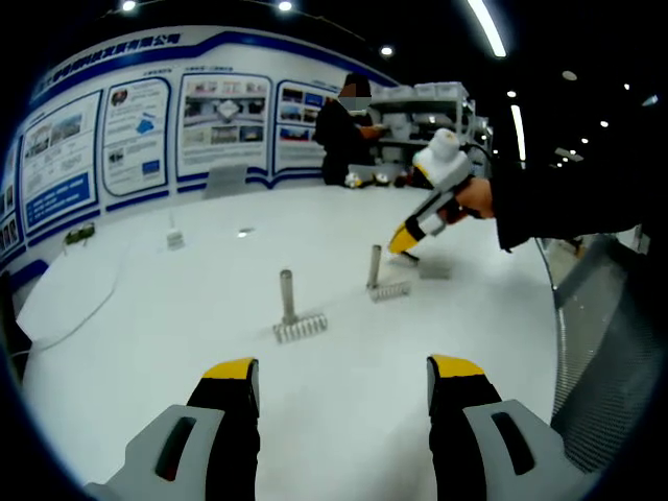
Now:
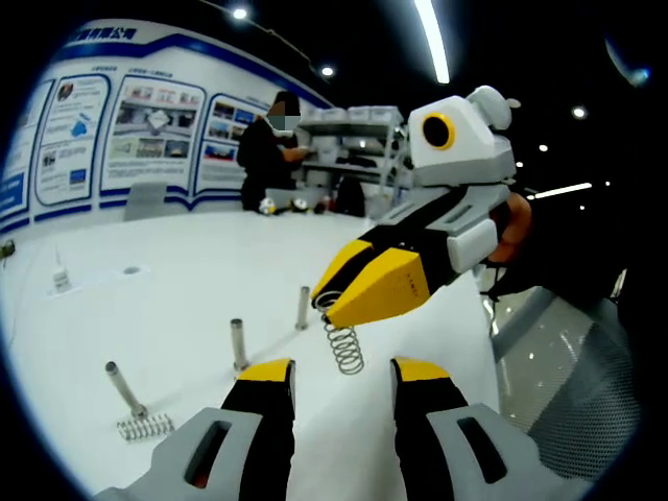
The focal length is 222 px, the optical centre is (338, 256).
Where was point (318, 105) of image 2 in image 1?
[384, 84]
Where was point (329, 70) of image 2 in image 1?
[388, 50]
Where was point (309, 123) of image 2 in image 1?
[378, 102]
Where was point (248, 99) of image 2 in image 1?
[315, 83]
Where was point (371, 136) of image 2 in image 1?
[439, 111]
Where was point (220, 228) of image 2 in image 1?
[315, 198]
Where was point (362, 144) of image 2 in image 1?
[432, 120]
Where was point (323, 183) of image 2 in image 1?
[398, 158]
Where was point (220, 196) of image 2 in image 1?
[301, 174]
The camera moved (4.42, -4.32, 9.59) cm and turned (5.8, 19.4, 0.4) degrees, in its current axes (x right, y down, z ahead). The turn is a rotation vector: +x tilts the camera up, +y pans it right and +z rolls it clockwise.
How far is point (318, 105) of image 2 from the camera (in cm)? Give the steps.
Match in image 1: (384, 84)
Lens distortion: too large to triangulate
Estimated depth ≈ 288.6 cm
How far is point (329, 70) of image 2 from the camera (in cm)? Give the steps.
Match in image 1: (388, 50)
Lens distortion: too large to triangulate
Estimated depth ≈ 213.5 cm
